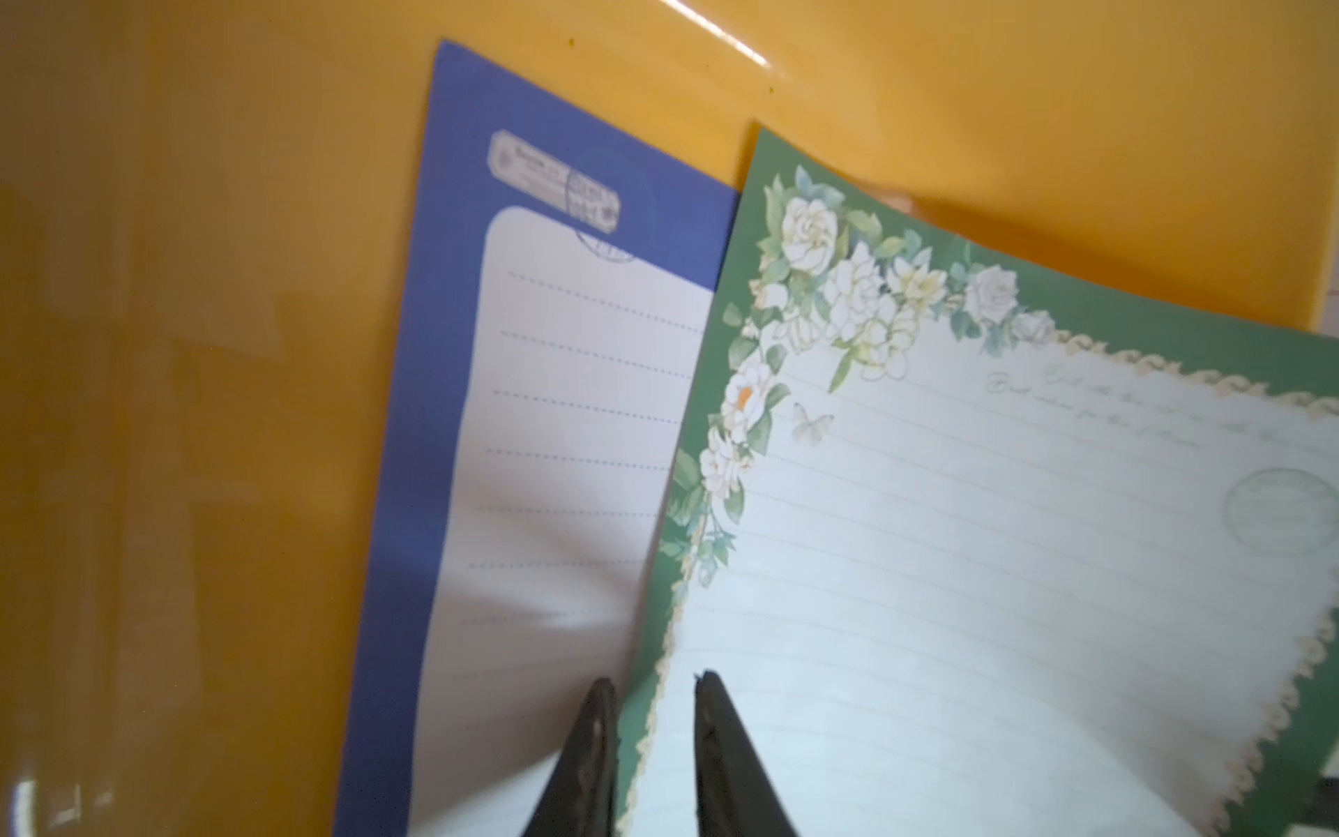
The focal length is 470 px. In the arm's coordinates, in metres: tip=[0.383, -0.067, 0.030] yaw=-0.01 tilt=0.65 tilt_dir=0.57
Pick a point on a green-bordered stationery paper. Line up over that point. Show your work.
Green-bordered stationery paper: pixel (997, 562)
Spot straight below the gripper: (627, 660)
Offset right in the picture: about 0.094 m
Offset up in the picture: about 0.012 m
Picture right, in the arm's axes = (cos(yaw), sin(yaw)) = (cos(-0.01), sin(-0.01)) = (1.000, -0.010)
Picture up, in the arm's axes = (-sin(yaw), cos(yaw)) = (0.010, 1.000)
Move = offset right * picture right + offset up * picture up = 0.094 * (1.000, -0.010) + 0.012 * (0.010, 1.000) = (0.094, 0.011) m
Target = tip + move = (0.383, -0.067) + (0.094, 0.011) = (0.477, -0.056) m
Length of the move = sqrt(0.094^2 + 0.011^2) = 0.095 m
Lined up to begin with (within 0.02 m)? 0.095 >= 0.02, so no
